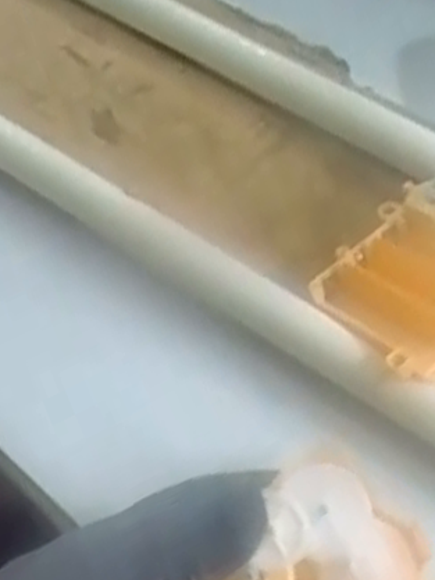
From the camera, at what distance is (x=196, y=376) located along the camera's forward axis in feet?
2.98

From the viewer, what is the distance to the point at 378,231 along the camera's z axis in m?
0.40

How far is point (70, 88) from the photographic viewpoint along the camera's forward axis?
47.8 centimetres

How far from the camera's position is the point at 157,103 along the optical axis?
47.4cm

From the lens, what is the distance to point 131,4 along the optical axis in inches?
19.69

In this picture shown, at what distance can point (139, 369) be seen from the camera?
911 mm

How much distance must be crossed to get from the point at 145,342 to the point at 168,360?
0.093 ft

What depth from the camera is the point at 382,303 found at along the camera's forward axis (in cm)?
37.9

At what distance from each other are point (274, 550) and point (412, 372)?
0.11 m

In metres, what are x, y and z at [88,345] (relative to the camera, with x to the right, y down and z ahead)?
(-0.115, 0.050, 0.885)

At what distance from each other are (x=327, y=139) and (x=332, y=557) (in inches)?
8.82

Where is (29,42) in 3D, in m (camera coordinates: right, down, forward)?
(-0.093, -0.121, 0.500)

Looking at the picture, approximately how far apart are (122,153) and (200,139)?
3.6cm

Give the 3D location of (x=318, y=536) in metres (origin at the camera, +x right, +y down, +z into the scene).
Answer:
(0.028, 0.068, 0.275)

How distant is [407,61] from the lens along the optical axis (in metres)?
0.50

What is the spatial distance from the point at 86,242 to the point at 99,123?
0.37m

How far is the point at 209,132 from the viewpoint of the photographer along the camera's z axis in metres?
0.47
